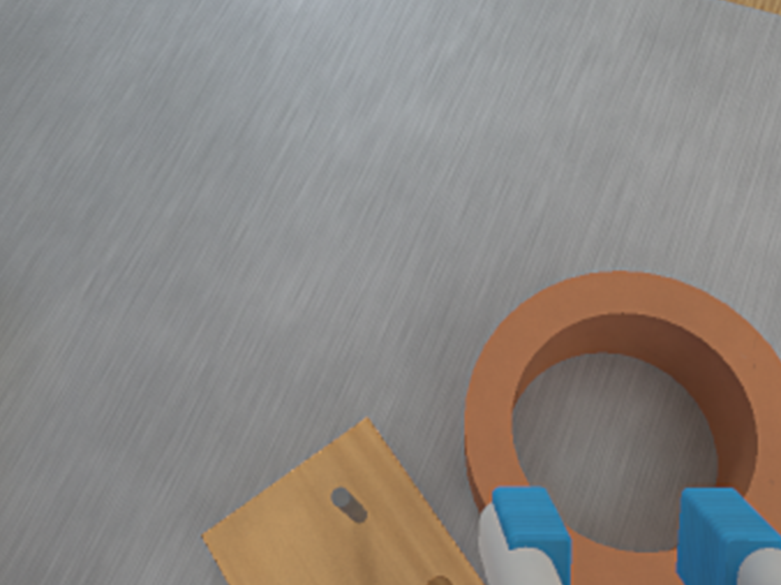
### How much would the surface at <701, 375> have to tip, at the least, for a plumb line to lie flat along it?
0°.

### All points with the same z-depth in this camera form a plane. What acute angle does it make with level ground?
21°.

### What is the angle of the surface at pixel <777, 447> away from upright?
90°.

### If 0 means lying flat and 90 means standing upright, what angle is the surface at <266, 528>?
0°.

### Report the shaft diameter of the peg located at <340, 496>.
0.6 cm.

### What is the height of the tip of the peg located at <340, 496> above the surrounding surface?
4.9 cm.

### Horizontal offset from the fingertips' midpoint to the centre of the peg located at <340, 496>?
6.1 cm.

